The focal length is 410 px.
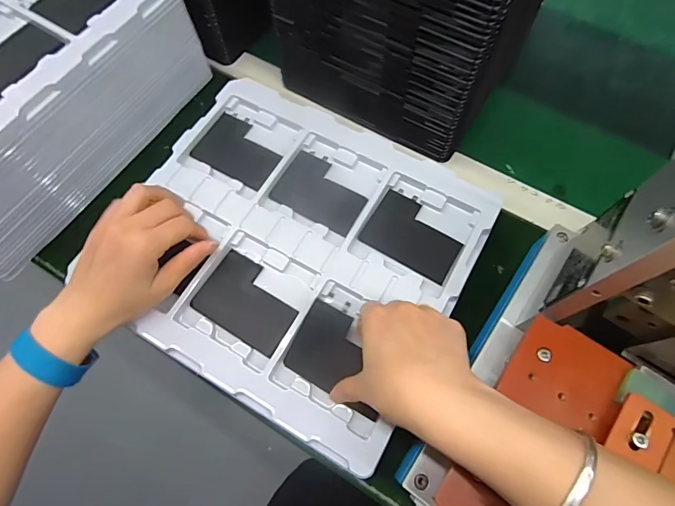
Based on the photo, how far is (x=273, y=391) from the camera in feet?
1.084

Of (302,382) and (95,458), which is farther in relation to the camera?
(95,458)

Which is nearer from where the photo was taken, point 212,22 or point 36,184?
point 36,184

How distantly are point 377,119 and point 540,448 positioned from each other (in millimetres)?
351

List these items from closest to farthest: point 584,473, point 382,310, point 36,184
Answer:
point 584,473, point 382,310, point 36,184

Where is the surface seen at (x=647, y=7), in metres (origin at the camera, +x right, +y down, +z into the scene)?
(0.419, -0.333, 0.544)

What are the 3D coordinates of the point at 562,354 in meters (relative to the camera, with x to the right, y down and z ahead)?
(0.146, 0.066, 0.263)

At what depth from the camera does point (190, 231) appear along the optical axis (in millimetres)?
354

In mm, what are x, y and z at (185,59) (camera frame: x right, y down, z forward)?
(-168, -214, 449)

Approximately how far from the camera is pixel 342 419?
324 mm

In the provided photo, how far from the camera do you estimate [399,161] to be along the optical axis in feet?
1.338

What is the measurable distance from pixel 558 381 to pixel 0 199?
1.527 feet

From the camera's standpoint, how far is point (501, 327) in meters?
0.322

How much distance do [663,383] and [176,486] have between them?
2.677 feet

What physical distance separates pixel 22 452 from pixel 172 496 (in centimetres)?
55.2

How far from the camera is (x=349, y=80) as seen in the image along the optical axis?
1.397 feet

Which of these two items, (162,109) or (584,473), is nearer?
(584,473)

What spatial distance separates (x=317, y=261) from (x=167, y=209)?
0.136 m

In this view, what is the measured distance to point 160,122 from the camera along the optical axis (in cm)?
46.5

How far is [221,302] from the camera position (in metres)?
0.369

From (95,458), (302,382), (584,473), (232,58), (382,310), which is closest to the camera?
(584,473)

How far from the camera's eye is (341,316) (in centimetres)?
33.3

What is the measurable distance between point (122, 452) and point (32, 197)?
56.4cm
